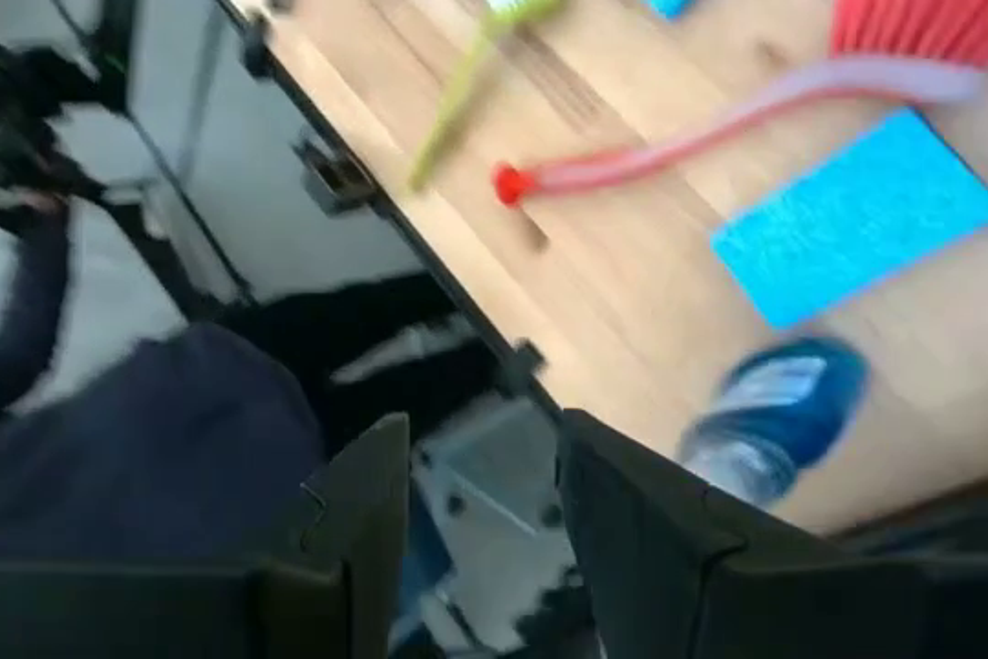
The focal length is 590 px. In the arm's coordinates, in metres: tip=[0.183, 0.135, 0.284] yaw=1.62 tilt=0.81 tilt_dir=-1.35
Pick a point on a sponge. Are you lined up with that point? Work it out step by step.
Sponge: at (895, 200)
Going straight down, the gripper lands at: (856, 191)
Error right in the picture ≈ 0.015 m
Error up in the picture ≈ -0.002 m
Picture right, in the arm's axes = (cos(yaw), sin(yaw)) = (cos(1.62), sin(1.62)) = (-0.049, 0.999)
Picture up, in the arm's axes = (-sin(yaw), cos(yaw)) = (-0.999, -0.049)
Move = error right × picture right + error up × picture up = 0.015 × (-0.049, 0.999) + (-0.002) × (-0.999, -0.049) = (0.001, 0.015) m
New position = tip + move = (0.183, 0.135) + (0.001, 0.015) = (0.184, 0.150) m
Length of the move = √(0.001² + 0.015²) = 0.015 m
Lined up (within 0.02 m)? 0.015 < 0.02, so yes
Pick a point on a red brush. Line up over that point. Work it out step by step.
Red brush: at (915, 46)
Going straight down, the gripper lands at: (856, 191)
Error right in the picture ≈ 0.004 m
Error up in the picture ≈ 0.061 m
Picture right, in the arm's axes = (cos(yaw), sin(yaw)) = (cos(1.62), sin(1.62)) = (-0.049, 0.999)
Picture up, in the arm's axes = (-sin(yaw), cos(yaw)) = (-0.999, -0.049)
Move = error right × picture right + error up × picture up = 0.004 × (-0.049, 0.999) + 0.061 × (-0.999, -0.049) = (-0.061, 0.001) m
New position = tip + move = (0.183, 0.135) + (-0.061, 0.001) = (0.122, 0.136) m
Length of the move = √((-0.061)² + 0.001²) = 0.061 m
Lined up before moving (within 0.02 m)? 0.061 ≥ 0.02, so no
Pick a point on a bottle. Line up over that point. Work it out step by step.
Bottle: at (769, 431)
Going straight down, the gripper lands at: (856, 191)
Error right in the picture ≈ 0.013 m (as if seen from straight overhead; perspective puts the point's pixel left of the landing spot)
Error up in the picture ≈ -0.084 m
Picture right, in the arm's axes = (cos(yaw), sin(yaw)) = (cos(1.62), sin(1.62)) = (-0.049, 0.999)
Picture up, in the arm's axes = (-sin(yaw), cos(yaw)) = (-0.999, -0.049)
Move = error right × picture right + error up × picture up = 0.013 × (-0.049, 0.999) + (-0.084) × (-0.999, -0.049) = (0.083, 0.017) m
New position = tip + move = (0.183, 0.135) + (0.083, 0.017) = (0.266, 0.152) m
Length of the move = √(0.083² + 0.017²) = 0.085 m
Lined up before moving (within 0.02 m)? 0.085 ≥ 0.02, so no
